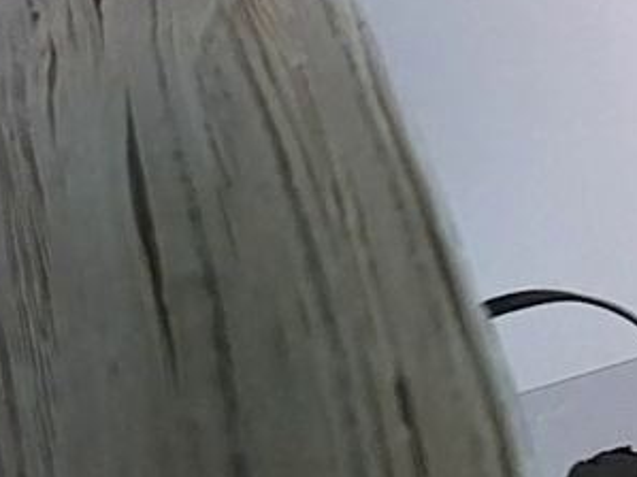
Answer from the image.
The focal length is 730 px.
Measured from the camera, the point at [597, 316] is 0.904 m away.
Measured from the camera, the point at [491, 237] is 0.794 m away.
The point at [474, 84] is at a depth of 0.653 m.
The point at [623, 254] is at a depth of 0.812 m.
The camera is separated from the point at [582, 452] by 0.925 m.
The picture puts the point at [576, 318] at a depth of 0.910 m.
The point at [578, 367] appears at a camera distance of 0.989 m.
